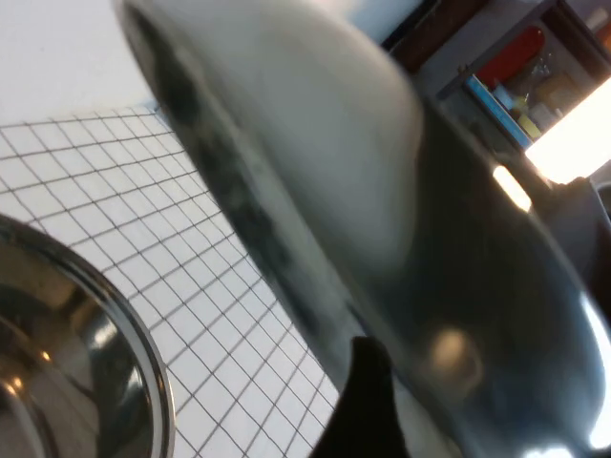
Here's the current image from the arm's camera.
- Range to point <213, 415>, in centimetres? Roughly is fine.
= 59
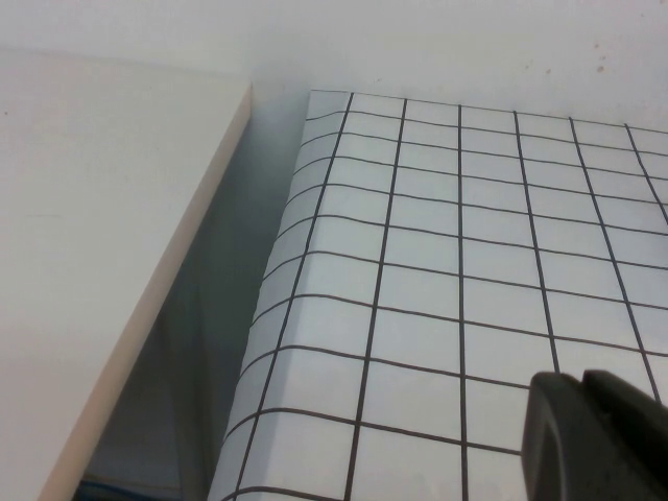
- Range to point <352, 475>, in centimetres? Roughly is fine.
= 30
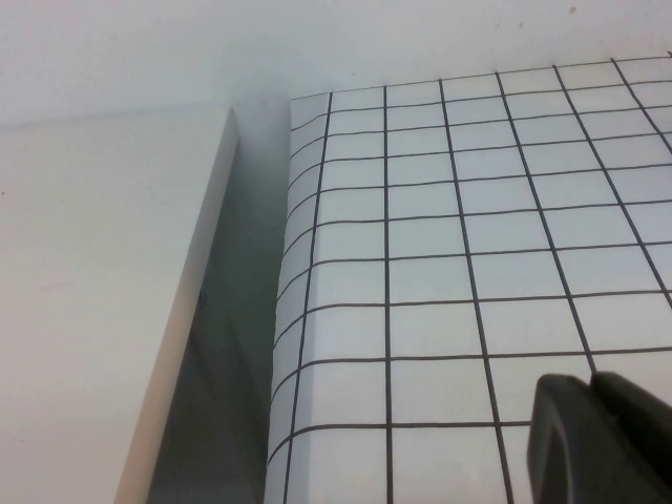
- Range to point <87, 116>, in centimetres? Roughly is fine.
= 60
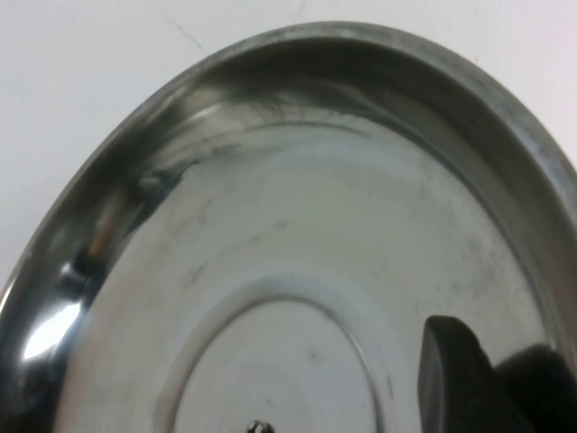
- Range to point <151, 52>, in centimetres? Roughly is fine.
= 31
